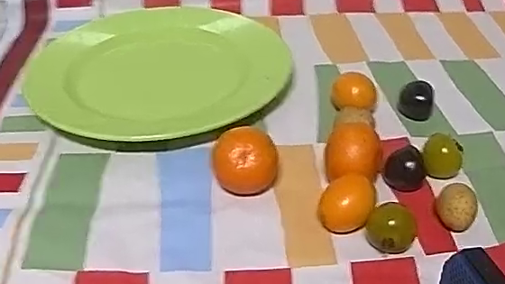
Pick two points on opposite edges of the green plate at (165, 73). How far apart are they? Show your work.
Real size ~ 21.8 cm
Edge pixels: (22, 89), (291, 59)
Apparent size = sqrt((291 - 22)**2 + (89 - 59)**2) = 271 px
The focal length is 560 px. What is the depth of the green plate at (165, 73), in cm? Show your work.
Depth = focal length * real size / apparent size = 560 * 21.8 / 271 = 45.0 cm
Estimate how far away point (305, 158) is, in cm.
36.1
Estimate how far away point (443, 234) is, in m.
0.291
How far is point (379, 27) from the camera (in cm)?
53.3
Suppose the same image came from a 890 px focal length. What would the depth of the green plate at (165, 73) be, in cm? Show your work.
Depth = focal length * real size / apparent size = 890 * 21.8 / 271 = 71.6 cm
